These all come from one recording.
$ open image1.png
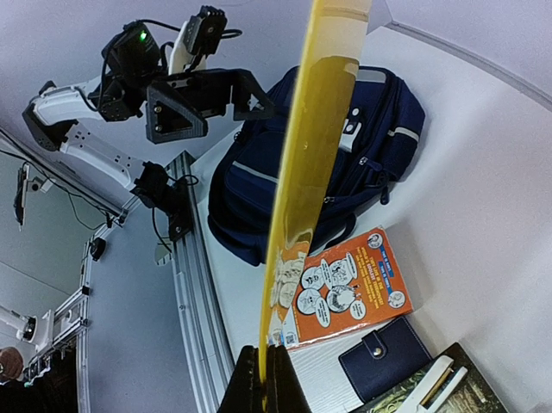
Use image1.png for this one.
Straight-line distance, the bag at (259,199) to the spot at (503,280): 41 centimeters.
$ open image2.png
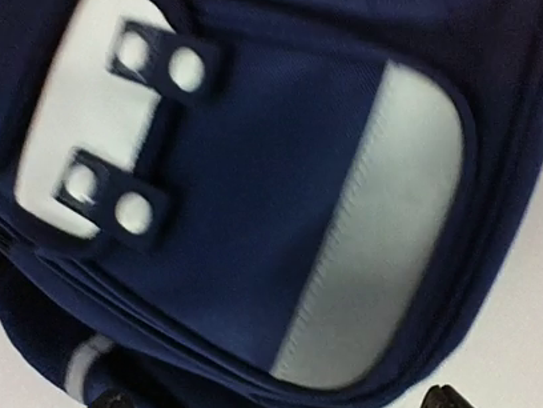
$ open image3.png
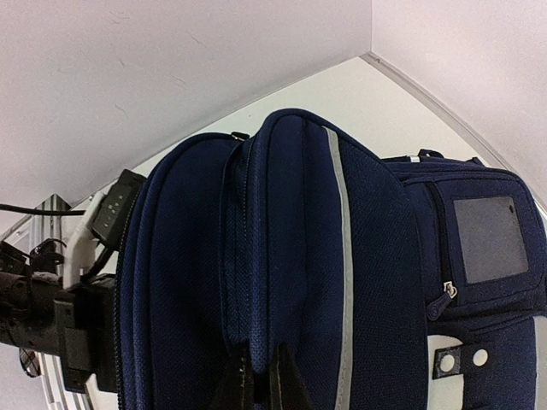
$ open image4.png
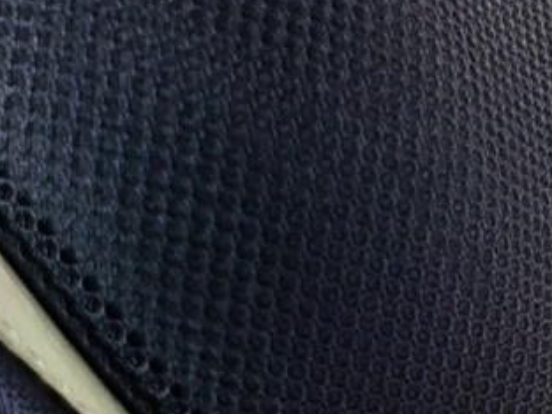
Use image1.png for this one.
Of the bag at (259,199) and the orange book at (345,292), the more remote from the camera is the bag.
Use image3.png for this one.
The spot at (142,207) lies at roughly 10 centimeters from the camera.
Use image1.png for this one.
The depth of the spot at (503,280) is 29 centimeters.
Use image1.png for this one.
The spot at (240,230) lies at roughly 51 centimeters from the camera.
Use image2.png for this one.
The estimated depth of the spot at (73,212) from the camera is 14 centimeters.
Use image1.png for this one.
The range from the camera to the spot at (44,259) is 144 centimeters.
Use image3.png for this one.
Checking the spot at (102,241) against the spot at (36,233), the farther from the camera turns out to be the spot at (36,233).
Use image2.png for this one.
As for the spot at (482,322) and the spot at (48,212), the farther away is the spot at (482,322).
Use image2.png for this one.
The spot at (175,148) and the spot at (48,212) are 5 centimeters apart.
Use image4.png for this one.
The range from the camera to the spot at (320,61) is 8 centimeters.
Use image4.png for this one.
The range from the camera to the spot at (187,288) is 7 centimeters.
